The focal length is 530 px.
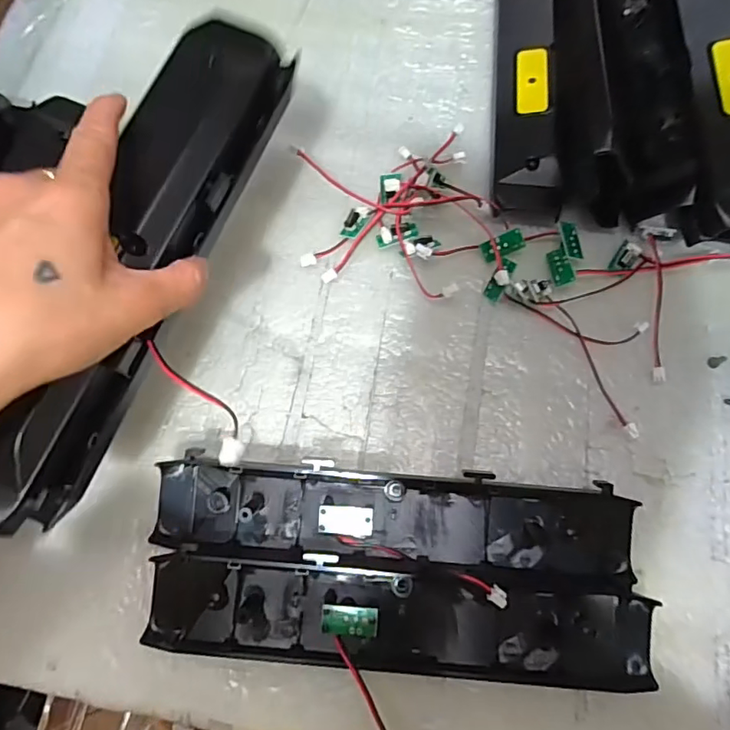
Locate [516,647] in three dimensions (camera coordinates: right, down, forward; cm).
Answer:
(8.5, 15.8, 29.9)

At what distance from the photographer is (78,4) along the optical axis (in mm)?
443

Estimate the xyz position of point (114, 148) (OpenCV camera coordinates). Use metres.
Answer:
(-0.113, -0.098, 0.242)

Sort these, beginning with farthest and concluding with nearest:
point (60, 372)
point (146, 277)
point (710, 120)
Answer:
point (710, 120) → point (146, 277) → point (60, 372)

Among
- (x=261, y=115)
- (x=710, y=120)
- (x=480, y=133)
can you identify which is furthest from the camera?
(x=480, y=133)

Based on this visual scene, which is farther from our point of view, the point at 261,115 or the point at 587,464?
the point at 587,464

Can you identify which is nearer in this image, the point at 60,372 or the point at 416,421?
the point at 60,372

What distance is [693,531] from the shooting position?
1.030 feet

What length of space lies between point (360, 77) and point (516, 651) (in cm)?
41.6

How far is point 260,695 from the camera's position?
0.974ft

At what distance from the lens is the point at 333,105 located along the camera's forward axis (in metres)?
0.408

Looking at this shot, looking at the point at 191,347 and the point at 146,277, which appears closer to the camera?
the point at 146,277

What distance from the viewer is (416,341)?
352mm

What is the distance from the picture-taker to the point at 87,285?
0.215 m

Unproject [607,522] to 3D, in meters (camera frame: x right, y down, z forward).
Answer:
(0.141, 0.091, 0.305)

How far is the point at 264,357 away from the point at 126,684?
19.9cm

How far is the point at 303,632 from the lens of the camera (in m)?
0.303

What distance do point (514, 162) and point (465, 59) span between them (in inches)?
4.73

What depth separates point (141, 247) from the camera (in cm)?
25.1

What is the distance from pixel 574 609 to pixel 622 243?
0.792 feet

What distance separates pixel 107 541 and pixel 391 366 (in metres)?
0.202

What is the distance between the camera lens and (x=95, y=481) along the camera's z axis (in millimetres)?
330

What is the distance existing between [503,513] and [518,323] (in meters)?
0.124
